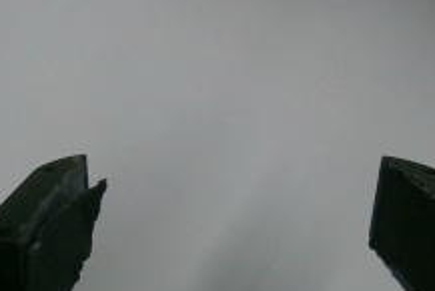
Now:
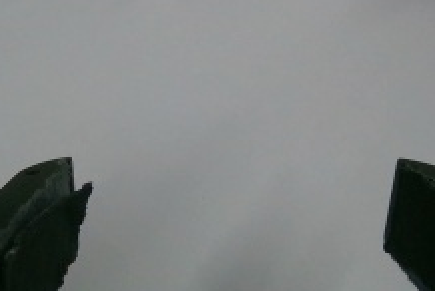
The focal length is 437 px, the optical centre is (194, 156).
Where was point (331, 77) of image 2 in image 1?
[304, 68]
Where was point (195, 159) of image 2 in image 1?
[169, 164]
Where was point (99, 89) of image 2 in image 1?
[65, 97]
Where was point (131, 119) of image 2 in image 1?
[100, 127]
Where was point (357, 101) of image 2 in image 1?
[331, 91]
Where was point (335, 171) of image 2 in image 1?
[313, 166]
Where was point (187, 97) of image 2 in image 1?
[157, 99]
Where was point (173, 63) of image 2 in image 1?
[140, 64]
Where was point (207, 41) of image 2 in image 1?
[174, 38]
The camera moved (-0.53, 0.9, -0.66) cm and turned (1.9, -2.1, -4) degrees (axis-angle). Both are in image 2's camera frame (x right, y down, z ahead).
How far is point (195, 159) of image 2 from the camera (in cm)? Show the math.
In image 1: (169, 164)
Lens distortion: small
With the camera's turn undone = (169, 164) rotated by (-1.9, 2.1, 4) degrees = (184, 177)
Shift in y = 177 - 159 = 18 px
Pixels from centre = 177 - 156 = 21 px
Depth = (focal length * move down - pixels from centre * move ahead) / shift = (437 * 0.9 - 21 * (-0.66)) / 18 = (393.3 - (-13.86)) / 18 = 407.16 / 18 = 22.6 cm
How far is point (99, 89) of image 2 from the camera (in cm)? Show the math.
In image 1: (65, 97)
Lens distortion: small
With the camera's turn undone = (65, 97) rotated by (-1.9, 2.1, 4) degrees = (87, 104)
Shift in y = 104 - 89 = 15 px
Pixels from centre = 104 - 156 = -52 px
Depth = (focal length * move down - pixels from centre * move ahead) / shift = (437 * 0.9 - (-52) * (-0.66)) / 15 = (393.3 - 34.32) / 15 = 358.98 / 15 = 23.9 cm
